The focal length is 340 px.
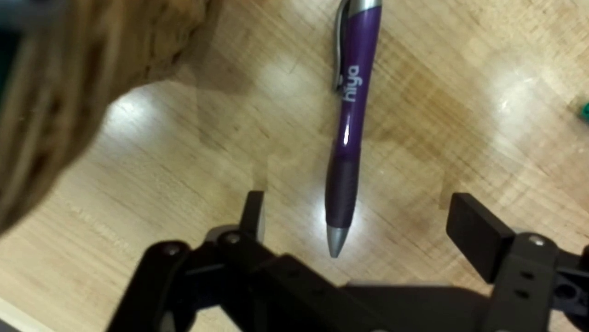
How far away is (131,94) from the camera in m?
0.17

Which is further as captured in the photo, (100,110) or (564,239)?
(564,239)

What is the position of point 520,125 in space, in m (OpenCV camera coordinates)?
(0.103, -0.019, 0.154)

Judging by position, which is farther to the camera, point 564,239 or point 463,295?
point 564,239

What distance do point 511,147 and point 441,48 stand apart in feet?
0.19

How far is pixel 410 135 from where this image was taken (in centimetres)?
16.0

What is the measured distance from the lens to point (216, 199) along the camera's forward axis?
0.587ft

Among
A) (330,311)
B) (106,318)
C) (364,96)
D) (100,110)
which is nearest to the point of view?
(100,110)

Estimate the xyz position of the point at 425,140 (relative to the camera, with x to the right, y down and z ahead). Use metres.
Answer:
(0.062, -0.012, 0.160)

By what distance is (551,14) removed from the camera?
0.459ft

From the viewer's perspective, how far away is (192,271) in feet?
0.35

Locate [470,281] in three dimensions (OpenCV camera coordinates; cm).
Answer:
(9.4, 6.1, 18.1)

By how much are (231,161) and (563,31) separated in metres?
0.16

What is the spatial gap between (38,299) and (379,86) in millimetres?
239

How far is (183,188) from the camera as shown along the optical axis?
0.18 meters

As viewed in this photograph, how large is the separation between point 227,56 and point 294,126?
0.146 ft

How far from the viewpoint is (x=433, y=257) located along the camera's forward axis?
0.18m

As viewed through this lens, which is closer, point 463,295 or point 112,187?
point 463,295

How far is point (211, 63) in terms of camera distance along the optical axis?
158mm

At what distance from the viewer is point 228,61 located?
0.514 feet

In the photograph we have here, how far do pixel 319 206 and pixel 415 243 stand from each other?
0.178ft

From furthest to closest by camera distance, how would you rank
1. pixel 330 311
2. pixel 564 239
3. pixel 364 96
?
pixel 564 239 > pixel 364 96 > pixel 330 311

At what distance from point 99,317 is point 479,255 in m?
0.22
